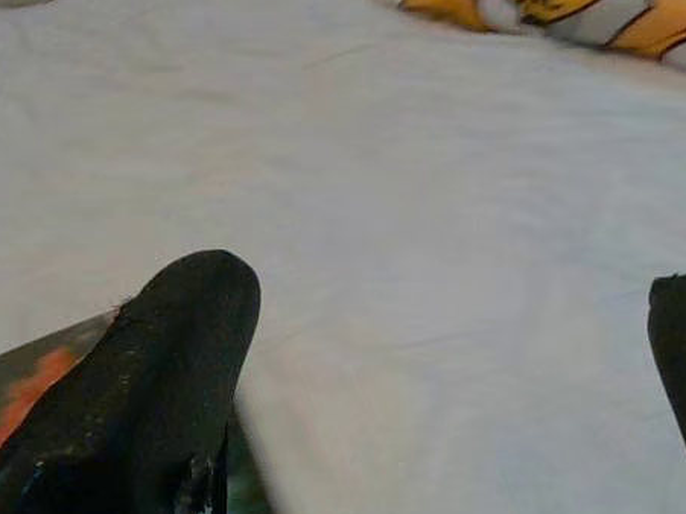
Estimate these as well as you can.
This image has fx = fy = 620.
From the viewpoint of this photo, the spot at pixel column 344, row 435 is 34.3 cm away.
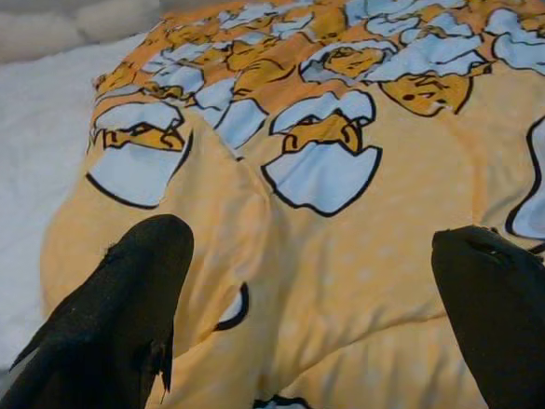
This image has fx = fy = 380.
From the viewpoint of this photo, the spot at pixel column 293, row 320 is 28.7 cm away.
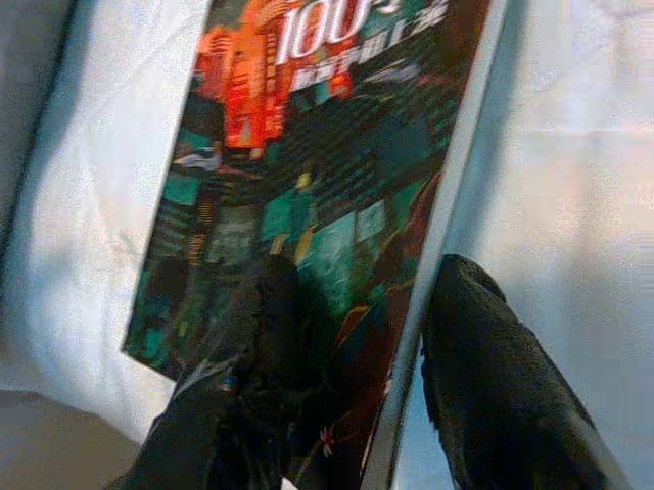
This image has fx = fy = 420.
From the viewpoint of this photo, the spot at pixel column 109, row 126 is 23.2 cm away.
